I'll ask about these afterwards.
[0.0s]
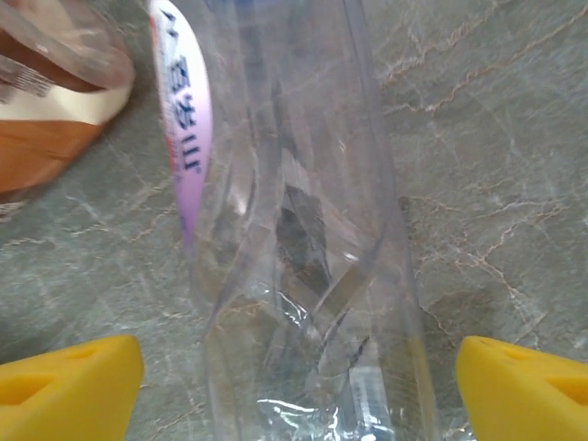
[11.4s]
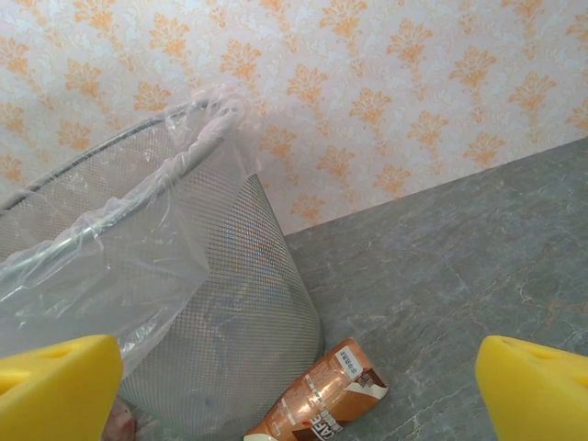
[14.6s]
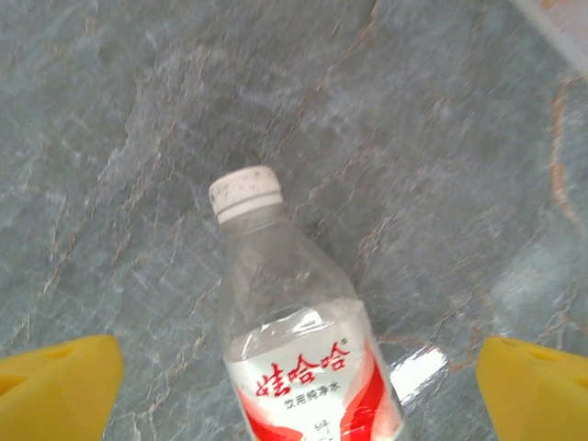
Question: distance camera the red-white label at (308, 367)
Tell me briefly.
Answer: Around 131 mm.

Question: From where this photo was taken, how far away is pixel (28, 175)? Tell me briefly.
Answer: 201 mm or so.

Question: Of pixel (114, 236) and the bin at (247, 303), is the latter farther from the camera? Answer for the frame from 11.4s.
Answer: Yes

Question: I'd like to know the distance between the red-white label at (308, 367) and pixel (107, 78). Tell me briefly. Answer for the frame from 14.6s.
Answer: Straight line: 190 mm.

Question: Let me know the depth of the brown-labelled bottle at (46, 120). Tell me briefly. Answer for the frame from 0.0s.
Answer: Estimated at 96 mm.

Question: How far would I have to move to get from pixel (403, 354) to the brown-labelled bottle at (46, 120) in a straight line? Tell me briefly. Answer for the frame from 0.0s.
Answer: That's roughly 125 mm.

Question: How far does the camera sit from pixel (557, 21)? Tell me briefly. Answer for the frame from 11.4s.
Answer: Its depth is about 442 mm.

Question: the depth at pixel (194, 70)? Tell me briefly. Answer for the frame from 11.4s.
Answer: 486 mm or so.

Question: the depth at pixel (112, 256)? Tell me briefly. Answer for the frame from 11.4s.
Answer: Maybe 185 mm.

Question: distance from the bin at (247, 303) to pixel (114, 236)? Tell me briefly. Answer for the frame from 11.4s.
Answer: I'd say 135 mm.

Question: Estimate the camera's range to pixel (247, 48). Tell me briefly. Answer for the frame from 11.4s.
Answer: Depth: 469 mm.

